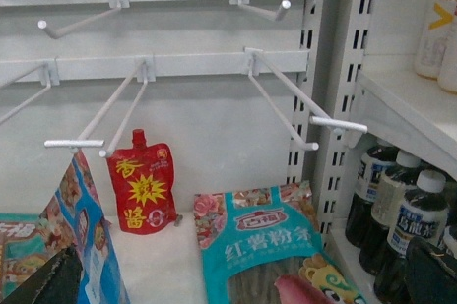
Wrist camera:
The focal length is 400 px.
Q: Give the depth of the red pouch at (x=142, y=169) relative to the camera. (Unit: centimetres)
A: Approximately 59.6 cm.
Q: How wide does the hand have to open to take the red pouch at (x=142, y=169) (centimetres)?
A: Something like 9.4 cm.
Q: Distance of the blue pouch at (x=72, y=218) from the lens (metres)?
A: It's 0.360 m away.
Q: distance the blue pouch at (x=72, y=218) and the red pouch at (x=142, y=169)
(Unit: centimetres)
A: roughly 24.2 cm
